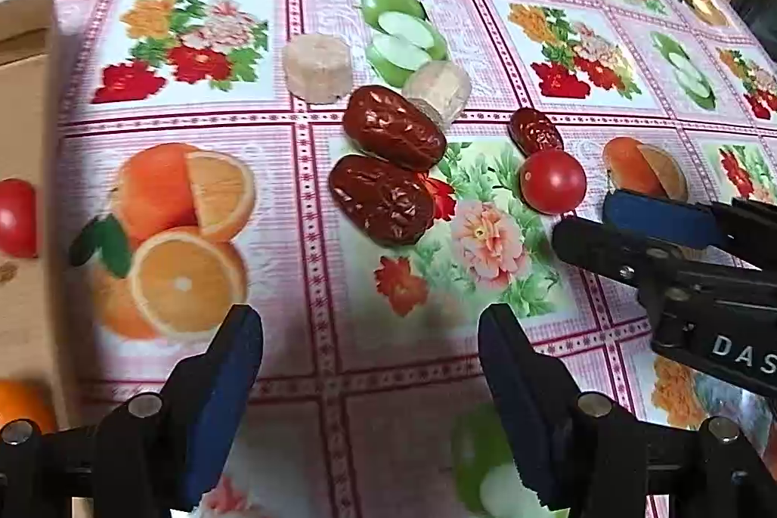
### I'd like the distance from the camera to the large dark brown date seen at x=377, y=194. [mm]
176 mm

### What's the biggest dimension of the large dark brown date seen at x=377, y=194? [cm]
4.3 cm

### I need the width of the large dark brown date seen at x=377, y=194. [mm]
28 mm

